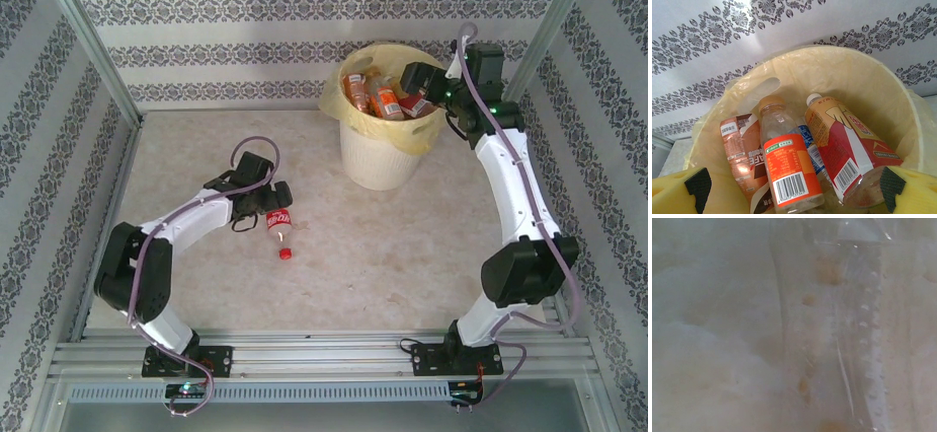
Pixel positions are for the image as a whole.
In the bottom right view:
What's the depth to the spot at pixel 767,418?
The camera is 16.6 cm from the spot at pixel 767,418.
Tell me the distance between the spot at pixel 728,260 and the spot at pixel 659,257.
Close to 3.1 cm.
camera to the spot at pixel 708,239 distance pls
About 17.0 cm from the camera.
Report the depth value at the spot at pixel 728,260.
17.1 cm.
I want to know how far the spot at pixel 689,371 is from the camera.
The depth is 16.3 cm.
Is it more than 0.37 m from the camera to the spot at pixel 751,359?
No.
